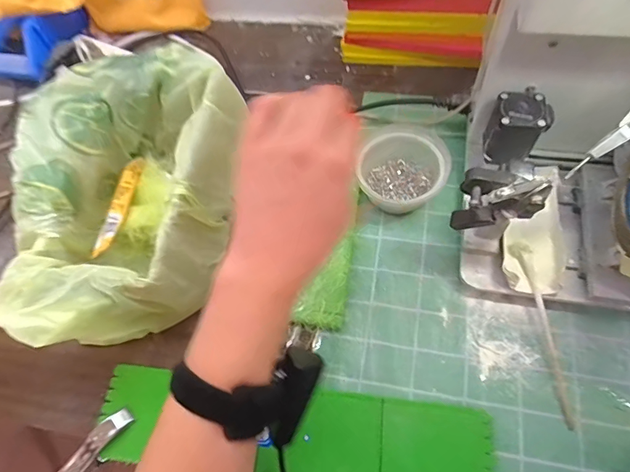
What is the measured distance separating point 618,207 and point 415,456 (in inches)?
10.19

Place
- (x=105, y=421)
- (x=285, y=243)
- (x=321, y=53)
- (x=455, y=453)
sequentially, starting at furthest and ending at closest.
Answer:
(x=321, y=53), (x=105, y=421), (x=455, y=453), (x=285, y=243)

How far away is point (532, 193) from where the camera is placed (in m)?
0.318

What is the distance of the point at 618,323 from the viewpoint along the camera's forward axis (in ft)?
1.322

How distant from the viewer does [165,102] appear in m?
0.462

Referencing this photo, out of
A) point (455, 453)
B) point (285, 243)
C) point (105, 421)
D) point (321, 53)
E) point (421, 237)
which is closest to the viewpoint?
point (285, 243)

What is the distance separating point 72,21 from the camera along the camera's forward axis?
0.648 meters

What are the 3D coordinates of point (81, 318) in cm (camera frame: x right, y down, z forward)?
(-19.4, 6.8, 35.0)

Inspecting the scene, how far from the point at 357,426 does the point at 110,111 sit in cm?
39.7

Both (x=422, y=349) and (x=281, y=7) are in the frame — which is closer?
(x=422, y=349)

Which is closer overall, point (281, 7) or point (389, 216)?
point (389, 216)

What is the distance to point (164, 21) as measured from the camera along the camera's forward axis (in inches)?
24.97

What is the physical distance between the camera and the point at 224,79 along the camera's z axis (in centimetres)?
45.0

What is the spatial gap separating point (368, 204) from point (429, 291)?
0.115 m

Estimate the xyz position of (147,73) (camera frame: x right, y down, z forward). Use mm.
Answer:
(-176, -172, 445)

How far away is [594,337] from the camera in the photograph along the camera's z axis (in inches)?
15.63

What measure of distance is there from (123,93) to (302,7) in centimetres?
31.5

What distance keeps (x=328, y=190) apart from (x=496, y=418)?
0.268 meters

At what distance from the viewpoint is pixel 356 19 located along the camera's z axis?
0.532 metres

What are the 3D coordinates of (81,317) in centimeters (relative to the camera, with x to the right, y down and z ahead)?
(-19.3, 6.7, 35.0)

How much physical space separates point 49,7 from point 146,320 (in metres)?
0.462

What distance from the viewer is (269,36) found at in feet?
2.085

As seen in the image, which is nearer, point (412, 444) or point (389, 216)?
point (412, 444)
